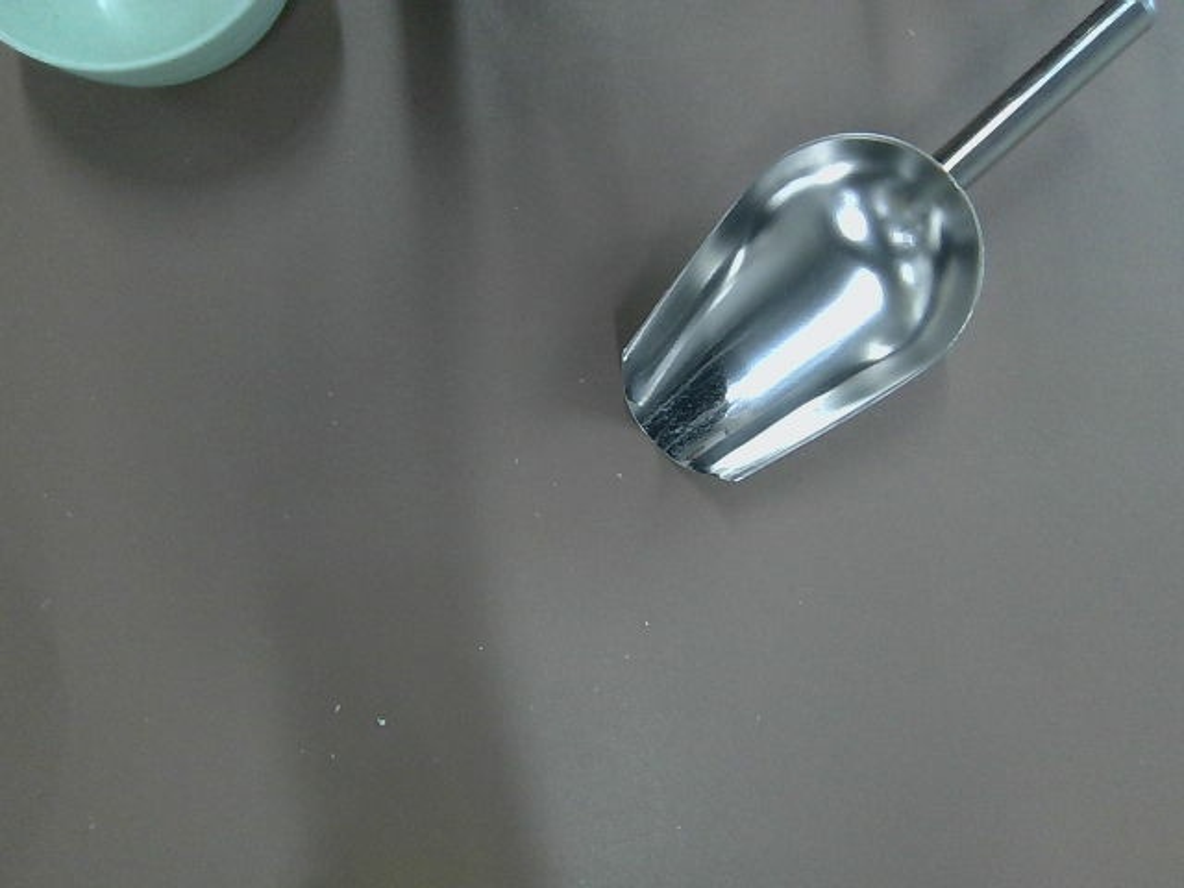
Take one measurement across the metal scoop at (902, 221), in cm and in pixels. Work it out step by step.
True size ≈ 8.4 cm
Edges: (820, 139), (978, 297)
Apparent size = √((978 − 820)² + (297 − 139)²) = 223 px
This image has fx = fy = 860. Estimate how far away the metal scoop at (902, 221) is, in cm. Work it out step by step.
Depth = focal length × true size / apparent size = 860 × 8.4 / 223 = 32.4 cm
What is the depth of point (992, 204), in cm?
36.0
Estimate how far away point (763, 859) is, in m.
0.356
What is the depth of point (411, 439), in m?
0.357
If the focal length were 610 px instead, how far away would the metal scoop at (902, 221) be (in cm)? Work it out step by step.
Depth = focal length × true size / apparent size = 610 × 8.4 / 223 = 23.0 cm
